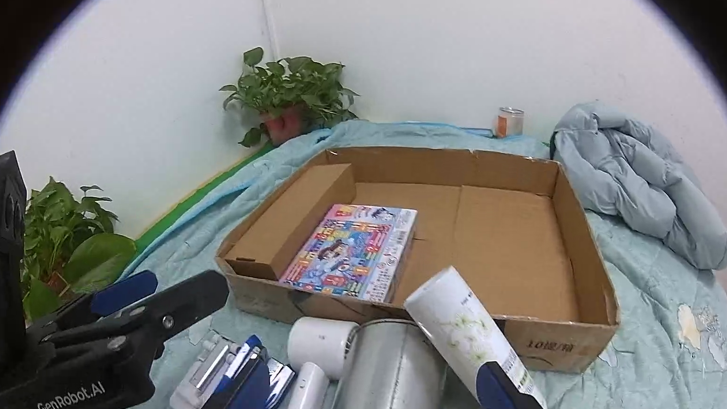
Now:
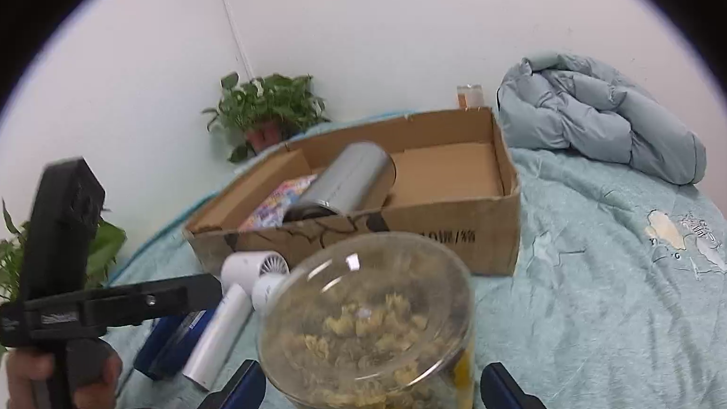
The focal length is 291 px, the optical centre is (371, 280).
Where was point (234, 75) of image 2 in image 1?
[259, 51]
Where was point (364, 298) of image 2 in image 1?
out of view
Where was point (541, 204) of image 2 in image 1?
hidden
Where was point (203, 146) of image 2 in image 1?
[216, 125]
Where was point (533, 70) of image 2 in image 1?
[598, 128]
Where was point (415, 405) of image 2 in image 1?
moved
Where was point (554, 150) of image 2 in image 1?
[603, 214]
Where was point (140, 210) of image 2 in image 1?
[140, 193]
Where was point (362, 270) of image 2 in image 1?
out of view
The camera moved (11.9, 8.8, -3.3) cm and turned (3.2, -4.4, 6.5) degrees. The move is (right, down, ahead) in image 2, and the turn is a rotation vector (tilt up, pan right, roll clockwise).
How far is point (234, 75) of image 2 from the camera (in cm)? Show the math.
Same point in image 1: (259, 51)
Lens distortion: too large to triangulate
Estimated depth ≈ 87.0 cm
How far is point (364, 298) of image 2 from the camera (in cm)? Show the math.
Same point in image 1: out of view, so can't triangulate
Estimated depth ≈ 11.6 cm
